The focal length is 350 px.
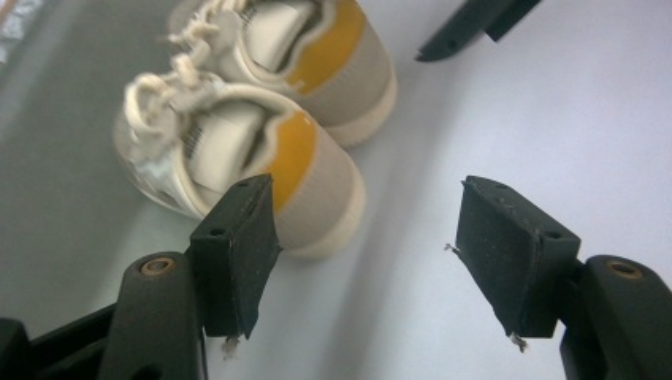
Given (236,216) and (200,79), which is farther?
(200,79)

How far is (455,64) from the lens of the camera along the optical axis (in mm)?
212

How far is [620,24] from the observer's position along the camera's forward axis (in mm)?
202

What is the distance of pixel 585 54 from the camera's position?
0.200m

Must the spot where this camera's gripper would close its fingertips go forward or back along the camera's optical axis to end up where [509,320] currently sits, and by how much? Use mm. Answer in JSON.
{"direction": "back", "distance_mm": 33}

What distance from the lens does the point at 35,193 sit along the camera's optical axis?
0.763 ft

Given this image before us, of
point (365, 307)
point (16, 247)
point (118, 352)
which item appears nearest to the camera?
point (118, 352)

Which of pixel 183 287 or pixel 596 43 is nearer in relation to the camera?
pixel 183 287

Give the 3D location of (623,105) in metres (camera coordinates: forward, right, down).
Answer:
(0.188, 0.158, -0.047)

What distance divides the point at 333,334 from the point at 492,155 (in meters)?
0.130

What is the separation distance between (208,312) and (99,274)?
181 mm

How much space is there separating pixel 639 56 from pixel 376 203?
0.171 metres

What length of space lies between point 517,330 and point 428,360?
0.105m

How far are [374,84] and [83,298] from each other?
0.210m

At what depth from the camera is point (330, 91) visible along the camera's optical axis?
6.01 inches

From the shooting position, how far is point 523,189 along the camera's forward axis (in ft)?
0.603

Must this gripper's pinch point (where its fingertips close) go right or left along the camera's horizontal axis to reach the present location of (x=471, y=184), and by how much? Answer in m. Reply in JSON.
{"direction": "right", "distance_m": 0.028}

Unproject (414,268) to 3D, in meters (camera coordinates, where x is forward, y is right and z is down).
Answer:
(0.181, 0.041, 0.041)

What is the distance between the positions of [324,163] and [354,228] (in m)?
0.046

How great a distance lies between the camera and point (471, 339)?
6.57 inches

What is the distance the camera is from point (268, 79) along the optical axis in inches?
6.00

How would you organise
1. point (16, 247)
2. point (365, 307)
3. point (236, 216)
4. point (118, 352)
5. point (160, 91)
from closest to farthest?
point (118, 352)
point (236, 216)
point (160, 91)
point (365, 307)
point (16, 247)

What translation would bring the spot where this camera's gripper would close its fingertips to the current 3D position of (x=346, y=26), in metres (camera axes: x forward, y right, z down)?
(0.026, -0.006, -0.068)

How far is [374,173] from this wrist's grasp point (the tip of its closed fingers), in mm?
90

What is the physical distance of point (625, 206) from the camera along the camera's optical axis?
17.3cm

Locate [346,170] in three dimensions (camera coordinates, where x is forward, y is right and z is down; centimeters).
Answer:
(15.0, 0.4, -0.9)

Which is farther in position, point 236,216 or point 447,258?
point 447,258
